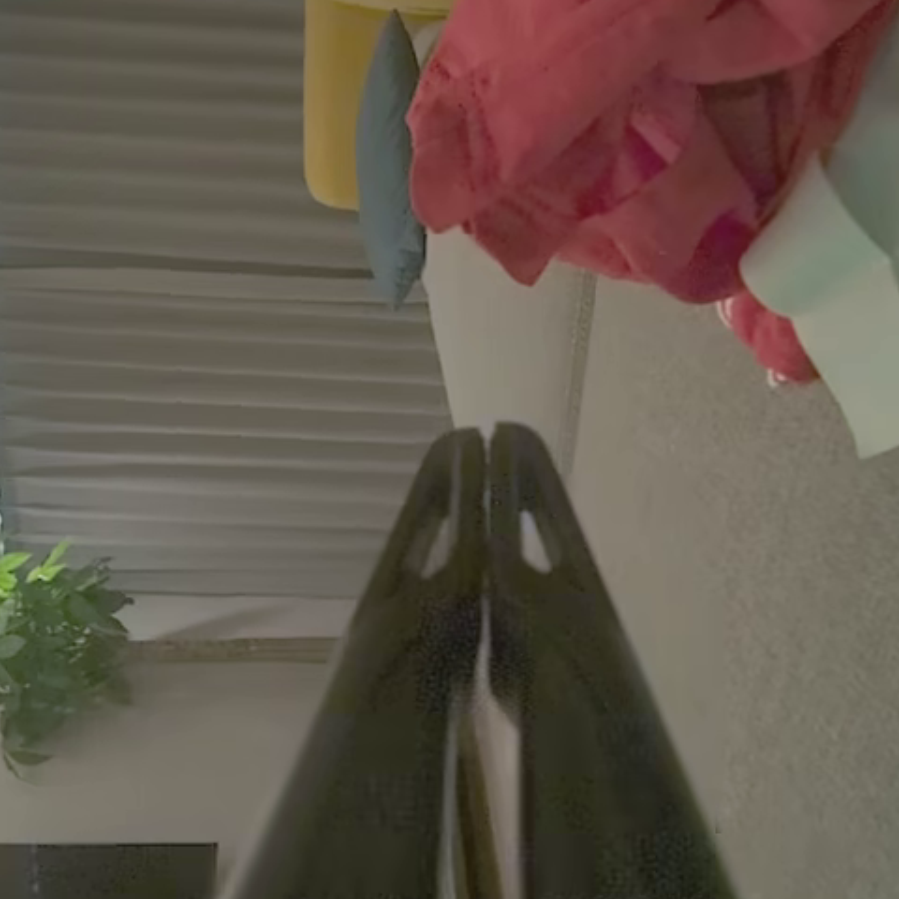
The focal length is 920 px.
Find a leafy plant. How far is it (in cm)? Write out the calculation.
Pixel: (38, 633)
Edge pixels: (37, 763), (41, 561)
Size in pixels = √((41 − 37)² + (763 − 561)²) = 202 px
Real size ≈ 76.2 cm
Distance = focal length × real size ÷ size in pixels = 920 × 76.2 ÷ 202 = 347.0 cm
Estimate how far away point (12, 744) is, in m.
3.369
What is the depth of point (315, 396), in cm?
418.6
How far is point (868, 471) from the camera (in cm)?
19.9
